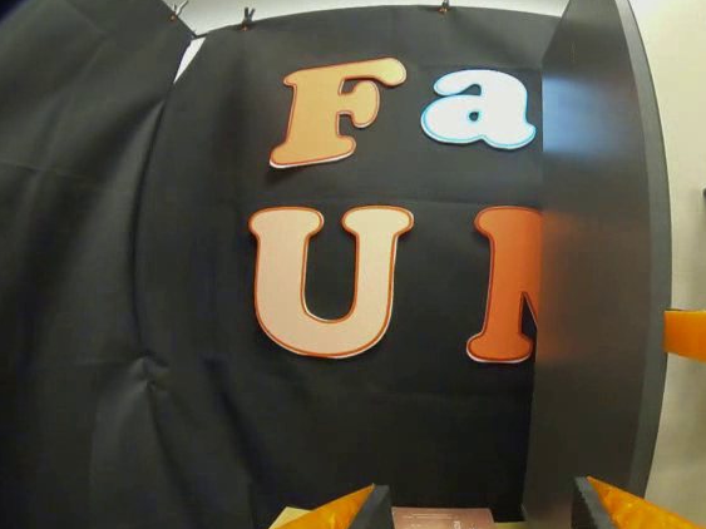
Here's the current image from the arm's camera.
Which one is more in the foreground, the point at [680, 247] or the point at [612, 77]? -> point at [680, 247]
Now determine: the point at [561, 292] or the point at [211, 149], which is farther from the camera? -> point at [211, 149]
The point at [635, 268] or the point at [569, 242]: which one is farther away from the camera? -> point at [569, 242]
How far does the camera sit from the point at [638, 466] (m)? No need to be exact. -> 0.19
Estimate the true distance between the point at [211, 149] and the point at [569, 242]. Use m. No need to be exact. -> 0.79
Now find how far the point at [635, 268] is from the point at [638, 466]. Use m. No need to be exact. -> 0.17
